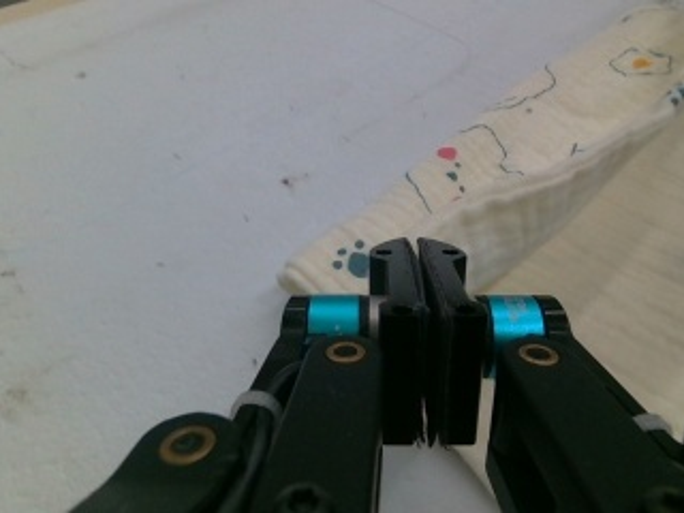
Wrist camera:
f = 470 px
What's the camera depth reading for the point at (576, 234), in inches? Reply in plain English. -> Approximately 7.6 in.
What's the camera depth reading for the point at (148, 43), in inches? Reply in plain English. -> Close to 11.7 in.
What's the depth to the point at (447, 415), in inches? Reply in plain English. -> 3.2 in.
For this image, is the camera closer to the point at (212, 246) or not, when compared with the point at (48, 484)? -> No
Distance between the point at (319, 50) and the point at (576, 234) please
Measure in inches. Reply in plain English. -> Around 7.6 in.
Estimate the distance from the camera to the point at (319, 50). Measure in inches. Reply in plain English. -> Maybe 11.5 in.
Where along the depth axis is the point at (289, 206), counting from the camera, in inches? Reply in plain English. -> The camera is 8.1 in from the point at (289, 206).
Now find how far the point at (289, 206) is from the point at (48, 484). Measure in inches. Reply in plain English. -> My estimate is 5.0 in.
